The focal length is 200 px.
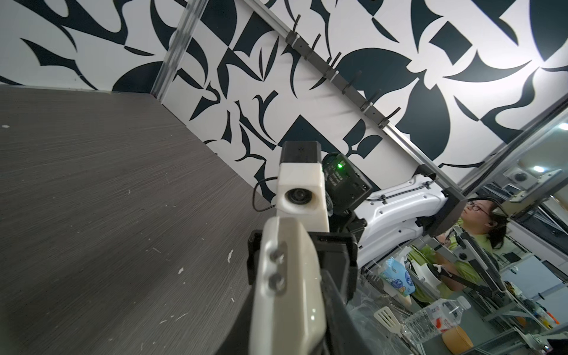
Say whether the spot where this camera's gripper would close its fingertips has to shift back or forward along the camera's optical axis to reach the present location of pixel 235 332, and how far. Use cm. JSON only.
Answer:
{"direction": "back", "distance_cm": 2.6}

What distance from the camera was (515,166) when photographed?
0.577 meters

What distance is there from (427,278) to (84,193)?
4.709 ft

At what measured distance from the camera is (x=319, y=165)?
14.1 centimetres

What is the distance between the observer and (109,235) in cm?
33.7

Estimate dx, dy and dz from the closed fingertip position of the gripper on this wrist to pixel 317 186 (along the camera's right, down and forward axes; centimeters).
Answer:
(1.9, -4.0, 4.3)

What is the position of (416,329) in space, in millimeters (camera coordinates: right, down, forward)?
(415, 497, 660)

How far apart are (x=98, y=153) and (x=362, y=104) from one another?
0.681m

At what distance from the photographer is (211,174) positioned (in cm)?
62.8

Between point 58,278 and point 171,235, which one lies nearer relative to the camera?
point 58,278

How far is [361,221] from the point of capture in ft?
0.992

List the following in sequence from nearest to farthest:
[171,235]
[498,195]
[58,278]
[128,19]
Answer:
1. [58,278]
2. [171,235]
3. [128,19]
4. [498,195]

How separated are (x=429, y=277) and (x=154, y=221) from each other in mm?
1324

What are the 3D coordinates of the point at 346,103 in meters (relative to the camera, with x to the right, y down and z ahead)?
(0.182, -0.201, 0.649)

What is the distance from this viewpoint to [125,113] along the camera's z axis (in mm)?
563

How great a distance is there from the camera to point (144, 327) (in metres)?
0.287

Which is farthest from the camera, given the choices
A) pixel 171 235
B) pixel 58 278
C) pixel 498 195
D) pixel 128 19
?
pixel 498 195

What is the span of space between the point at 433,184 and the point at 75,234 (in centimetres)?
60.4

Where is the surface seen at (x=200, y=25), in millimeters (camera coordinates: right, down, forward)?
(-311, -464, 682)

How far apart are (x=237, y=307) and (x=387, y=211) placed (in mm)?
331

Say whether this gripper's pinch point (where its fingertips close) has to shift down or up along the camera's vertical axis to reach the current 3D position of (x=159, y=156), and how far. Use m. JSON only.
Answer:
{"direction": "up", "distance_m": 0.084}

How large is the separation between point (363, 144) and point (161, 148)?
24.42 inches

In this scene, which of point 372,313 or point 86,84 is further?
point 372,313

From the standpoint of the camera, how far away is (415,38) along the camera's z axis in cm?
56.8

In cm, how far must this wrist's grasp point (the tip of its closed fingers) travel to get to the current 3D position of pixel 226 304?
36.8

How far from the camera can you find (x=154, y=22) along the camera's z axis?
59.9 centimetres
